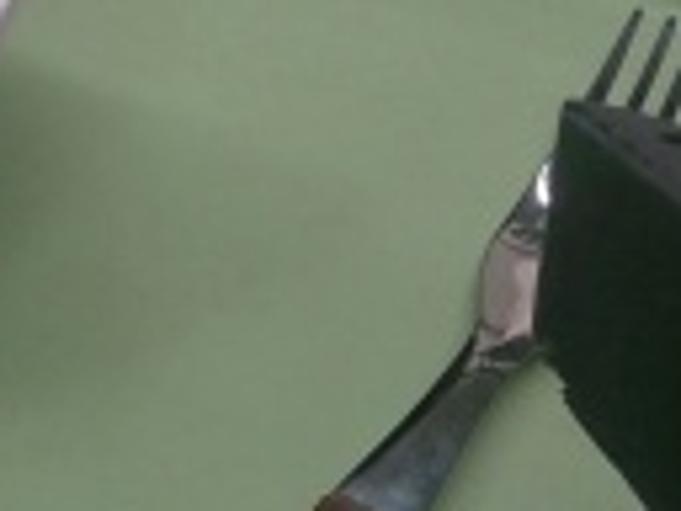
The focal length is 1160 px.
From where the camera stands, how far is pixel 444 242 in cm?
20.4

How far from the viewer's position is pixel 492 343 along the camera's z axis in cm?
18.7

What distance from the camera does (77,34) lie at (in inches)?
9.63

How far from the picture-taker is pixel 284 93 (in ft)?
0.76

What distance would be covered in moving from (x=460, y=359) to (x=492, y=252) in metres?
0.02

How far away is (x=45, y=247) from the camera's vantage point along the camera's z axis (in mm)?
205

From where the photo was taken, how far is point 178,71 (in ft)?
0.77

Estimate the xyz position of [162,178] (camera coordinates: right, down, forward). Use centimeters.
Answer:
(-3.4, -1.4, 21.6)

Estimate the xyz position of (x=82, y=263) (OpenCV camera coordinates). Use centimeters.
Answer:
(-4.6, 0.2, 20.2)

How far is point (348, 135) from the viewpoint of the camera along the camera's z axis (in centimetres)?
22.1

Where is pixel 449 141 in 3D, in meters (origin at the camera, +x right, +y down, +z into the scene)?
(0.019, -0.021, 0.220)

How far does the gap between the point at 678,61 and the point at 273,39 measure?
0.08 m

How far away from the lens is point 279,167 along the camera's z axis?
0.709 ft

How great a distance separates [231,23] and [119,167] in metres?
0.05

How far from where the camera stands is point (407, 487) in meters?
0.17
